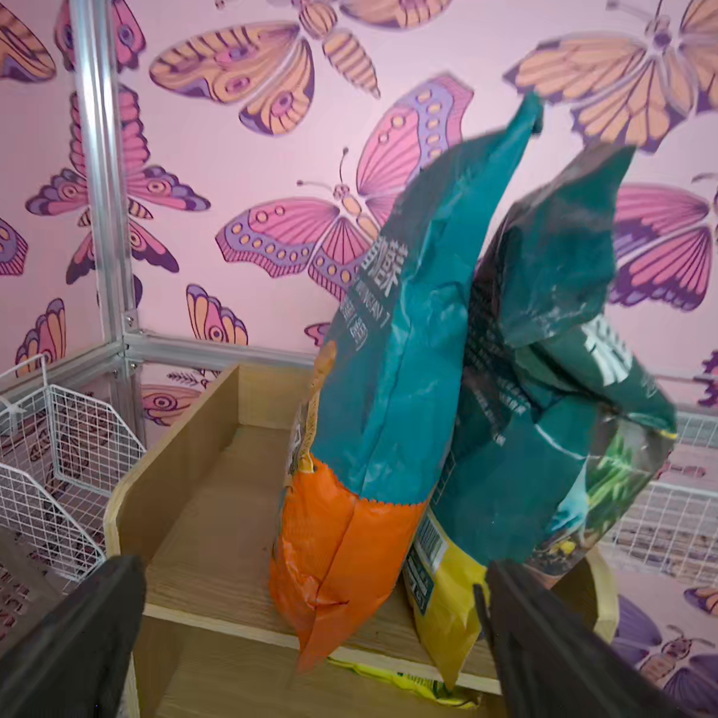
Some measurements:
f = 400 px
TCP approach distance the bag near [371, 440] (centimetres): 10.3
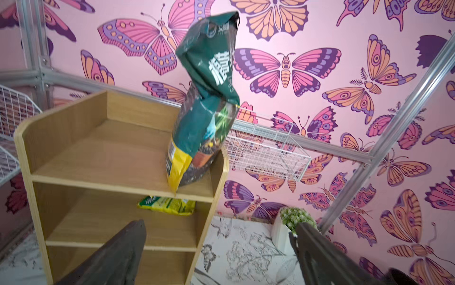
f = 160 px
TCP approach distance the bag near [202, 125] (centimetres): 16.6
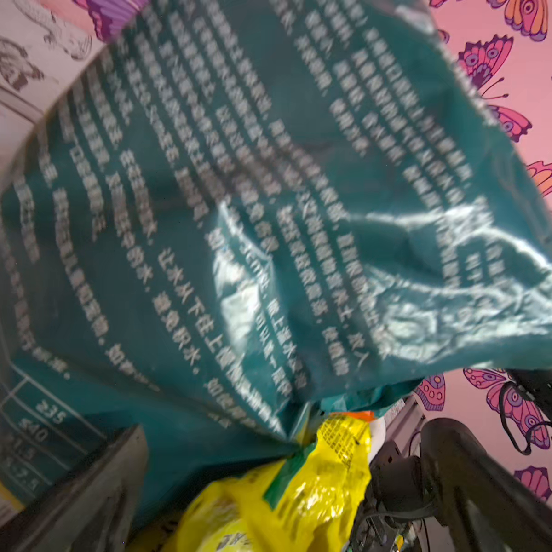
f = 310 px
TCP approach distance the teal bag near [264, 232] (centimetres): 1.8
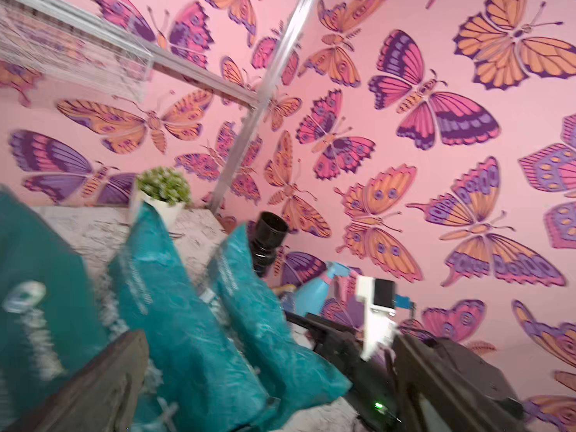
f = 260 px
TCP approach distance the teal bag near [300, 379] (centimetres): 7.4
